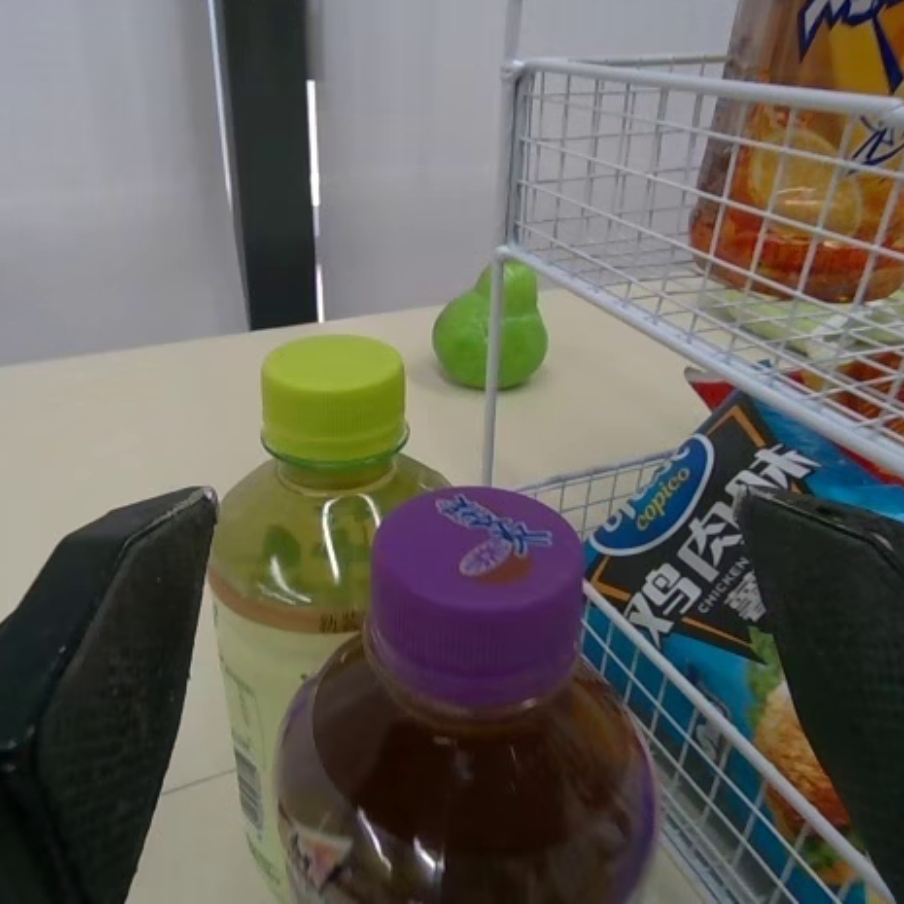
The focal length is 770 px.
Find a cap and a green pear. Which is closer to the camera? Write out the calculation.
Cap: pixel (479, 601), depth ≈ 9.3 cm
Green pear: pixel (461, 329), depth ≈ 50.3 cm
Compare the depths: 9.3 < 50.3
Closer: cap
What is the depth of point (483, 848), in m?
0.097
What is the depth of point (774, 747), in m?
0.210
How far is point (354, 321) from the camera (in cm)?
63.3
